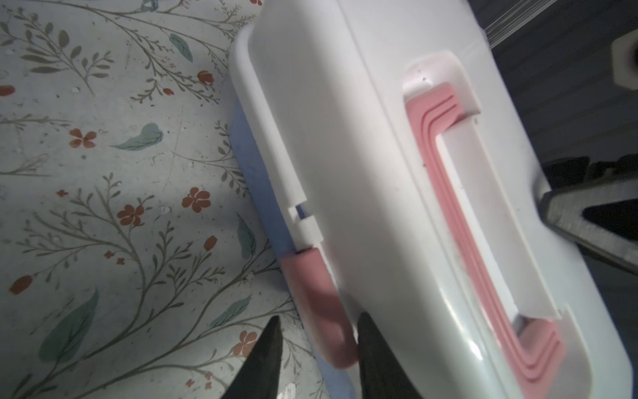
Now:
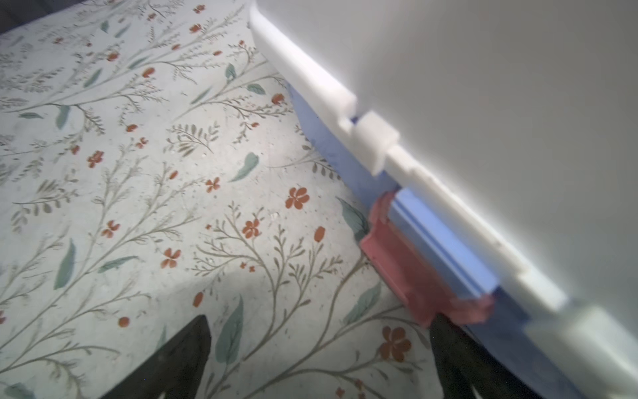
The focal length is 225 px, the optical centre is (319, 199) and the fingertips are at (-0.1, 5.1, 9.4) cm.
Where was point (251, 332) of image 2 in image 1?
[102, 328]
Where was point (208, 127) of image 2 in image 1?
[93, 53]
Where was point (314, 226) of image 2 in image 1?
[207, 234]
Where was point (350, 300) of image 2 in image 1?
[221, 307]
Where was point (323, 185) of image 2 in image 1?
[227, 197]
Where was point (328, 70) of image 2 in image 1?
[291, 160]
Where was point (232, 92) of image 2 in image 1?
[146, 28]
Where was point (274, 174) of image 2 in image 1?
[177, 163]
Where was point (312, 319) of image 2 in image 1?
[181, 320]
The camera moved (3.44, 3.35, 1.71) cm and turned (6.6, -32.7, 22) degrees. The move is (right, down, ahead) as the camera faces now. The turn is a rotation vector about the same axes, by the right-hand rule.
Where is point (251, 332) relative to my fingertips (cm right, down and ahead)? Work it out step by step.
Same point in image 1: (102, 328)
Lens distortion: small
Corrected for the turn = (102, 328) rotated by (-6.6, 32.7, -22) degrees = (316, 368)
Parallax in x = 316 - 251 = 65 px
Pixels from centre = 316 - 319 = -3 px
Depth = (focal length * move right - pixels from centre * move ahead) / parallax = (225 * 3.44 - (-3) * 1.71) / 65 = (774 - (-5.13)) / 65 = 779.13 / 65 = 12.0 cm
Right of the camera: about -3.7 cm
Down from the camera: about 6.6 cm
Offset = (right, down, depth) - fingertips = (-3.7, 6.6, 12.0) - (-0.1, 5.1, 9.4) = (-3.6, 1.5, 2.6) cm
Between the fingers? no
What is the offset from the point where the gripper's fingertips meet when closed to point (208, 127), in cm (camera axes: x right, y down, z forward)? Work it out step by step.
Same point in image 1: (93, 53)
Lens distortion: small
Corrected for the turn = (93, 53) rotated by (-6.6, 32.7, -22) degrees = (252, 167)
Parallax in x = 252 - 208 = 44 px
Pixels from centre = 252 - 319 = -67 px
Depth = (focal length * move right - pixels from centre * move ahead) / parallax = (225 * 3.44 - (-67) * 1.71) / 44 = (774 - (-114.57)) / 44 = 888.57 / 44 = 20.2 cm
Right of the camera: about -10.0 cm
Down from the camera: about -6.1 cm
Offset = (right, down, depth) - fingertips = (-10.0, -6.1, 20.2) - (-0.1, 5.1, 9.4) = (-9.9, -11.2, 10.8) cm
Between the fingers? no
